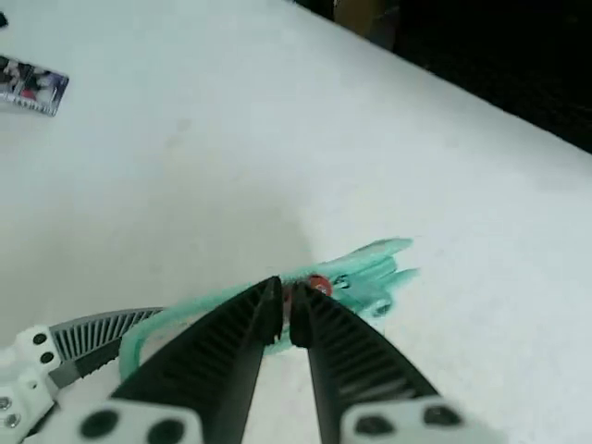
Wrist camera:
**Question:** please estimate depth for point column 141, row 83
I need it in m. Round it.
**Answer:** 0.46 meters.

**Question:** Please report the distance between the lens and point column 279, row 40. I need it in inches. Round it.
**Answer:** 19 inches.

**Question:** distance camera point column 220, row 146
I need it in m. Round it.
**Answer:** 0.43 meters.

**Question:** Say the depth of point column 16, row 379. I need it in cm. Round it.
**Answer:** 19 centimeters.

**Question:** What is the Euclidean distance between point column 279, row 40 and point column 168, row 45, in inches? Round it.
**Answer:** 5 inches.

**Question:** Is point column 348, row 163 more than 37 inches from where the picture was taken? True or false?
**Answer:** False.

